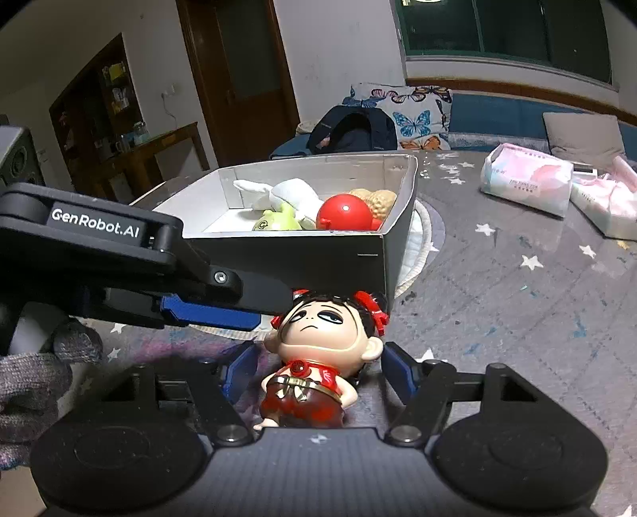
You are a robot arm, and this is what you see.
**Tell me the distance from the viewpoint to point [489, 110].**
Around 134.6cm

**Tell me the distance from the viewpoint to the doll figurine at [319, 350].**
Around 12.5cm

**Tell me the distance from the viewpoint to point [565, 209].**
Around 25.0cm

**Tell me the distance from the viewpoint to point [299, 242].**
Around 18.4cm

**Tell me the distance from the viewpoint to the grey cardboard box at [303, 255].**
Around 18.9cm

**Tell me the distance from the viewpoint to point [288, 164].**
Around 35.4cm

